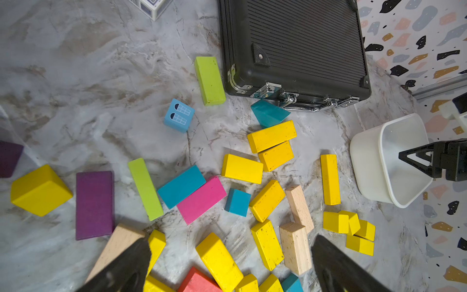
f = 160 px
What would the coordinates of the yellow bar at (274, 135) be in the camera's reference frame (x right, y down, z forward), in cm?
(7.2, -2.5, 26.5)
